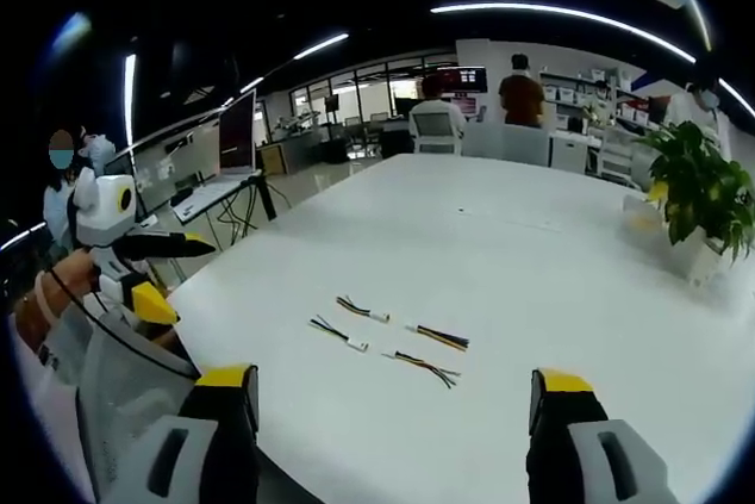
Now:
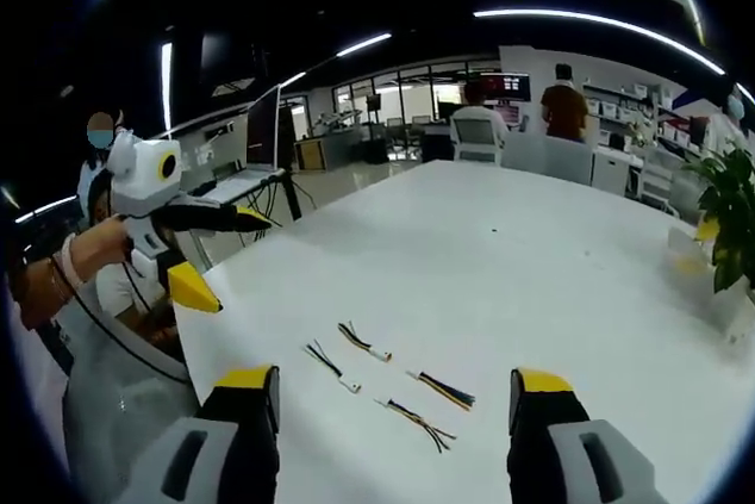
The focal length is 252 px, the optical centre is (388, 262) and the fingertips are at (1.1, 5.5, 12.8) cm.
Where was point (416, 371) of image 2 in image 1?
[414, 325]
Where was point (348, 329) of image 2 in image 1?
[346, 301]
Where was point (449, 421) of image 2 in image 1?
[449, 361]
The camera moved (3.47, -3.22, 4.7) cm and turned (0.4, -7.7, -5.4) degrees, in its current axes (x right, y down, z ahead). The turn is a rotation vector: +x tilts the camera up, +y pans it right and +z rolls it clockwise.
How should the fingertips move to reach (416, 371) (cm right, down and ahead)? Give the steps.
Match in image 1: (414, 325)
Lens distortion: too large to triangulate
Depth: about 25.9 cm
Right of the camera: about 3.1 cm
Down from the camera: about 12.1 cm
From the fingertips = (right, down, depth) - fingertips = (3.1, 12.1, 25.9) - (1.1, 5.5, 12.8) = (2.0, 6.6, 13.1) cm
Between the fingers? no
